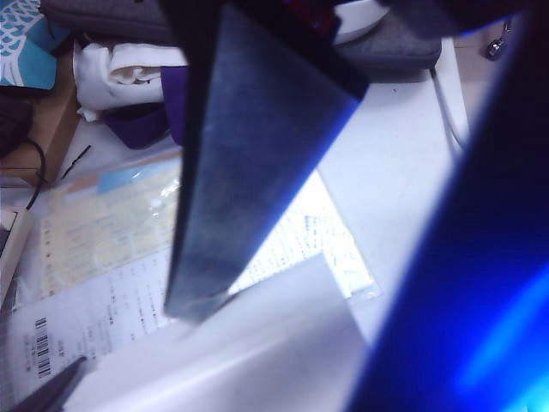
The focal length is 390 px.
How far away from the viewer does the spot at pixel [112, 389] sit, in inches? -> About 3 inches.
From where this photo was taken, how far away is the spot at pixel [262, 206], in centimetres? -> About 10 centimetres.
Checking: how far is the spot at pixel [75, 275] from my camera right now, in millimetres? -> About 347 millimetres.
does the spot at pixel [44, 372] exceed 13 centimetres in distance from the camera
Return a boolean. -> True
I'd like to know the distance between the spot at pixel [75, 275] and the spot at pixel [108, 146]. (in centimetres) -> About 15 centimetres.
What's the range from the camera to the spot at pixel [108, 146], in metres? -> About 0.43 metres.
